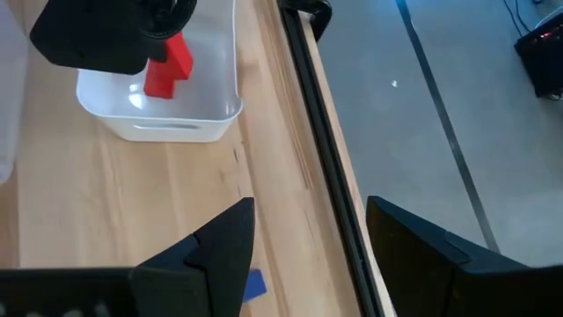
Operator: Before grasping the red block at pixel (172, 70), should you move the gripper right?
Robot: No
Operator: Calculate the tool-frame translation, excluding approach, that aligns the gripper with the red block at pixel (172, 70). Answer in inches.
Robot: Left by 5.6 inches; up by 1.4 inches
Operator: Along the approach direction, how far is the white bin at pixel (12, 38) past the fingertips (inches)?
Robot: 9.1 inches
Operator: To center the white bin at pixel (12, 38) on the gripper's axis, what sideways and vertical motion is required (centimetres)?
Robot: Left by 30.3 centimetres; up by 7.0 centimetres
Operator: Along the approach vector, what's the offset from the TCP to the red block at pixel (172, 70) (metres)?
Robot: 0.242 metres
